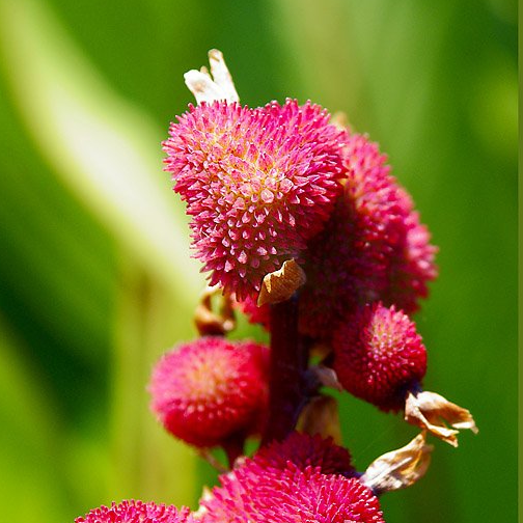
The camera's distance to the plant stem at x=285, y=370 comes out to 7.5in.
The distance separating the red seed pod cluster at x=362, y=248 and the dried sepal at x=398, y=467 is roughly 1.1in.
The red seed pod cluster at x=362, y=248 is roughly 0.6in across.
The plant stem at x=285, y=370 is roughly 0.2in across.
